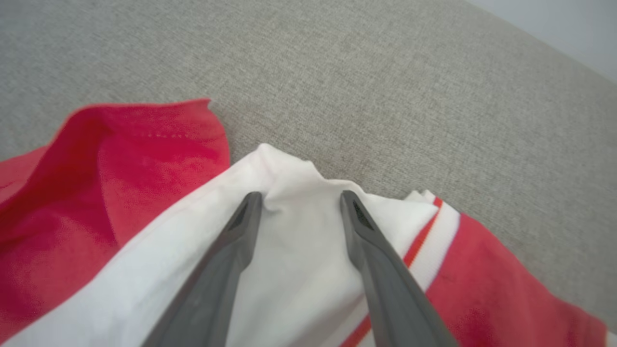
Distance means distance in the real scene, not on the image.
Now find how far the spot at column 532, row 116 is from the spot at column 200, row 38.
Around 0.18 m
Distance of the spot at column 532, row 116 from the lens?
Around 0.12 m
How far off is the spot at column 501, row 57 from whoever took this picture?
Around 0.13 m
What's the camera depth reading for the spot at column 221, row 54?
Around 0.13 m
